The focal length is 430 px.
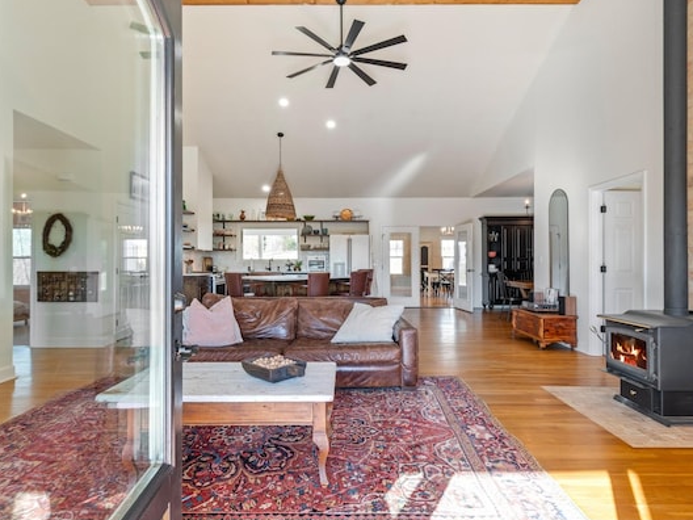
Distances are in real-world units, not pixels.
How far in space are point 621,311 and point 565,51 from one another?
11.1 feet

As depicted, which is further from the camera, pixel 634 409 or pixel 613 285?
pixel 613 285

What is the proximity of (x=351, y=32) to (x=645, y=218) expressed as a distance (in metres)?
3.38

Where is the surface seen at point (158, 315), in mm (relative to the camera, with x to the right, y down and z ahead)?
(-563, 166, 1299)

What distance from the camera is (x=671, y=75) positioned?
11.3 feet

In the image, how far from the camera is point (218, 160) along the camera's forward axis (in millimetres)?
8600

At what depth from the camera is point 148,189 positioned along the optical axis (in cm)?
135

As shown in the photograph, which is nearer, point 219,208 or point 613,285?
point 613,285

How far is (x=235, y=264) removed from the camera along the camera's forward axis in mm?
10097

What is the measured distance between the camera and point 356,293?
708cm

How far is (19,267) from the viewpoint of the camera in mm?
875

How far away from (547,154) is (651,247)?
242 centimetres

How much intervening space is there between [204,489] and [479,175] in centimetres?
823

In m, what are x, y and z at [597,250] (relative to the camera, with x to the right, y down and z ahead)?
(3.02, -0.12, 5.18)

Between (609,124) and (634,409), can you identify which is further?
(609,124)

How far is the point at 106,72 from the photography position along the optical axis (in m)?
1.55

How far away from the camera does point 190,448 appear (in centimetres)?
274

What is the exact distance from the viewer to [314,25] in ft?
18.6

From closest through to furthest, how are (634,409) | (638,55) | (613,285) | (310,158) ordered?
(634,409) < (638,55) < (613,285) < (310,158)

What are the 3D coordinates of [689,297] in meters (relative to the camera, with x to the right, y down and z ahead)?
(2.83, 0.31, 3.55)

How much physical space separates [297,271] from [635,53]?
23.7ft

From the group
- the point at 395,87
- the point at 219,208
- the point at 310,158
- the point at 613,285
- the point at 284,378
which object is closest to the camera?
the point at 284,378

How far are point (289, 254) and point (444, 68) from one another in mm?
5373
